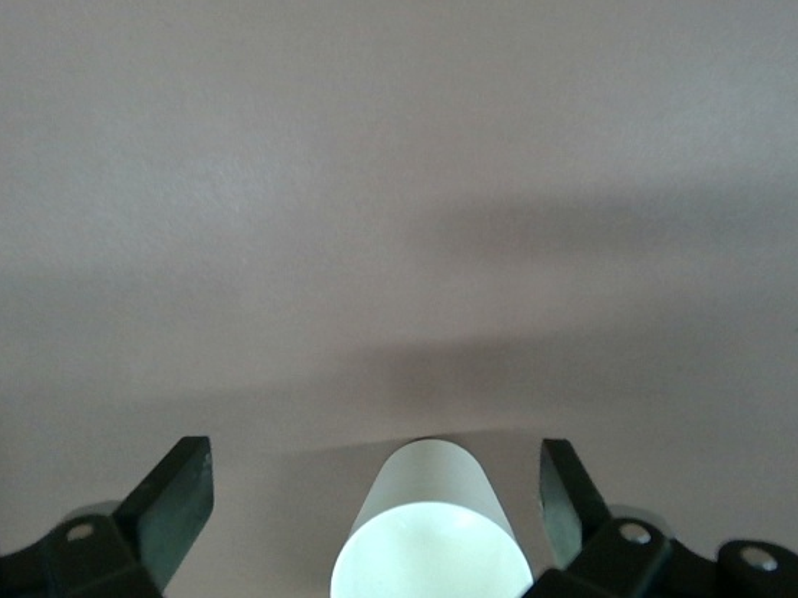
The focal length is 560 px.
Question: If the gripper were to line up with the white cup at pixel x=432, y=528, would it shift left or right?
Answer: Right

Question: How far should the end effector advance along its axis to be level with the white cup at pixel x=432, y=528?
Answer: Roughly 4.8 inches

